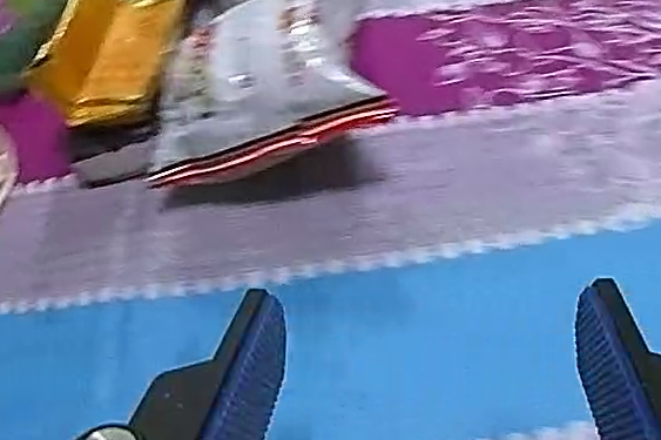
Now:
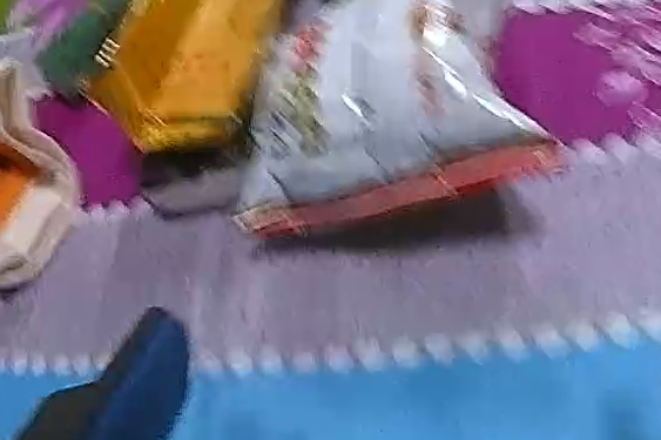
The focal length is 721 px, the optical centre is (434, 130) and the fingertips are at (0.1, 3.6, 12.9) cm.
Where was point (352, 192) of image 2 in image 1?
[236, 150]
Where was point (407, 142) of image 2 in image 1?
[278, 108]
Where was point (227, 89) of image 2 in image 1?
[139, 80]
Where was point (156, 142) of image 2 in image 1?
[84, 121]
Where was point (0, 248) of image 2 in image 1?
out of view
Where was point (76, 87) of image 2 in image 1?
[16, 81]
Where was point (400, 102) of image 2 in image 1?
[273, 79]
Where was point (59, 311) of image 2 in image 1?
[1, 264]
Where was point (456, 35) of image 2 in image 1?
[317, 27]
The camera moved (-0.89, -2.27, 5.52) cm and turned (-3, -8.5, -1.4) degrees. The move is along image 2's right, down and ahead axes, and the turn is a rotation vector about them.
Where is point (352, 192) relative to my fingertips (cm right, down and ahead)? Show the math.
In image 1: (236, 150)
Lens distortion: small
Without the rotation = (236, 150) rotated by (3, 8.5, 1.4) degrees = (347, 109)
Parallax in y = 109 - 192 = -83 px
Pixels from centre = 109 - 130 = -21 px
Depth = (focal length * move down - pixels from centre * move ahead) / parallax = (721 * (-2.27) - (-21) * 5.52) / (-83) = (-1636.67 - (-115.92)) / (-83) = -1520.75 / (-83) = 18.3 cm
Right of the camera = (x - centre x) * depth / focal length = (352 - 434) * 18.3 / 721 = -2.1 cm
Down from the camera = (y - centre y) * depth / focal length = (192 - 130) * 18.3 / 721 = 1.6 cm
Offset = (right, down, depth) - fingertips = (-2.1, 1.6, 18.3) - (0.1, 3.6, 12.9) = (-2.2, -2.0, 5.4) cm
Between the fingers? no
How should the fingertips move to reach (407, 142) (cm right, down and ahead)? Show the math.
In image 1: (278, 108)
Lens distortion: small
Without the rotation = (278, 108) rotated by (3, 8.5, 1.4) degrees = (388, 68)
Parallax in y = 68 - 142 = -74 px
Pixels from centre = 68 - 130 = -62 px
Depth = (focal length * move down - pixels from centre * move ahead) / parallax = (721 * (-2.27) - (-62) * 5.52) / (-74) = (-1636.67 - (-342.24)) / (-74) = -1294.43 / (-74) = 17.5 cm
Right of the camera = (x - centre x) * depth / focal length = (407 - 434) * 17.5 / 721 = -0.7 cm
Down from the camera = (y - centre y) * depth / focal length = (142 - 130) * 17.5 / 721 = 0.3 cm
Offset = (right, down, depth) - fingertips = (-0.7, 0.3, 17.5) - (0.1, 3.6, 12.9) = (-0.8, -3.3, 4.6) cm
Between the fingers? no
